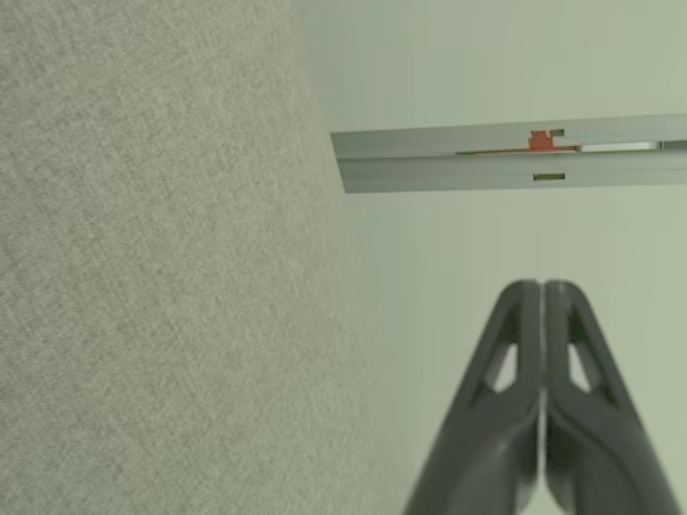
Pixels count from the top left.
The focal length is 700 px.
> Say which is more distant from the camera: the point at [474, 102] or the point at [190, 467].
When the point at [474, 102] and the point at [190, 467] are compared by camera distance, the farther is the point at [474, 102].
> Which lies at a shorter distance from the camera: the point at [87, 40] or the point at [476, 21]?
Of the point at [87, 40] and the point at [476, 21], the lower depth value goes to the point at [87, 40].
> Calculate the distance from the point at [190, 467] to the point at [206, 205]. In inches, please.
Measured in 3D, the distance from the point at [190, 467] to the point at [206, 205] is 3.9 inches.
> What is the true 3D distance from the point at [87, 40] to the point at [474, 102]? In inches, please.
The point at [474, 102] lies at a distance from the point at [87, 40] of about 20.7 inches.
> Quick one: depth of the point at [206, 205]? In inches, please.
From the lens, the point at [206, 205] is about 11.4 inches away.
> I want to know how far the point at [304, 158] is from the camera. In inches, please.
The point at [304, 158] appears at a camera distance of 15.1 inches.
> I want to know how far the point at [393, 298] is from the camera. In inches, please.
From the look of it, the point at [393, 298] is 33.9 inches from the camera.
